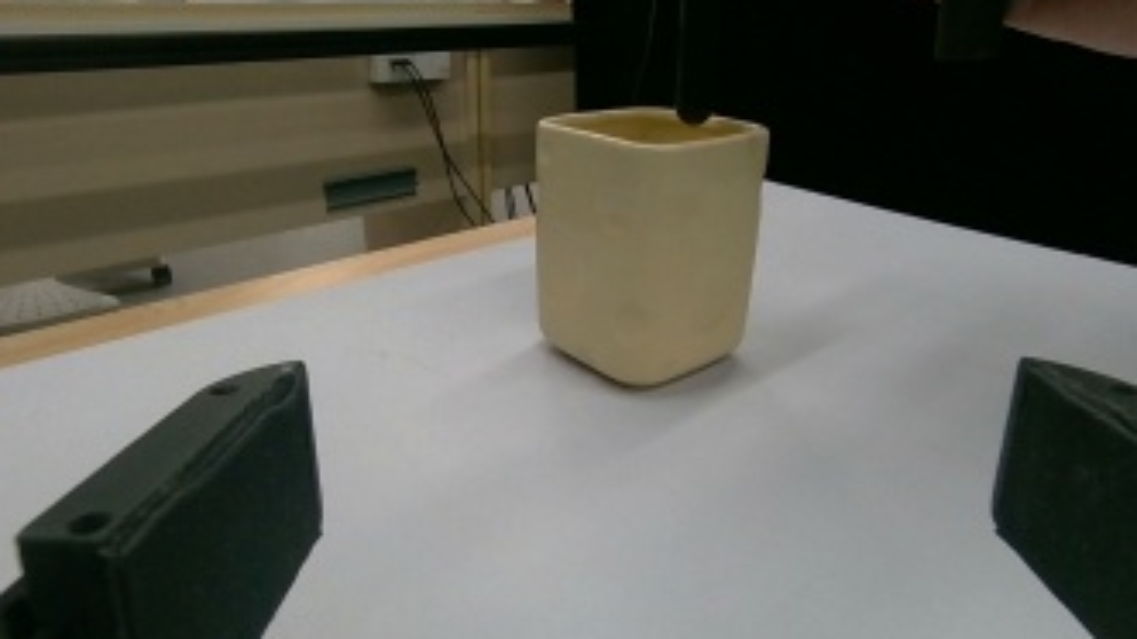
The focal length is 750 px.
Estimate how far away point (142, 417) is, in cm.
31.0
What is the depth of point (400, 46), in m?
1.19
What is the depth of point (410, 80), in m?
1.50
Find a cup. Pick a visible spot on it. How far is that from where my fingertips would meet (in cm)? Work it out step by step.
Where the fingertips would meet: pixel (638, 397), depth ≈ 11.4 cm
Cup: pixel (647, 245), depth ≈ 29.9 cm
Forward = object depth − fingertip depth = 29.9 − 11.4 = 18.5 cm
Right of the fingertips ≈ 1.9 cm
Down from the fingertips ≈ -4.8 cm
Straight-line distance = √(forward² + right² + down²) = √(18.5² + 1.9² + (-4.8)²) = 19.2 cm
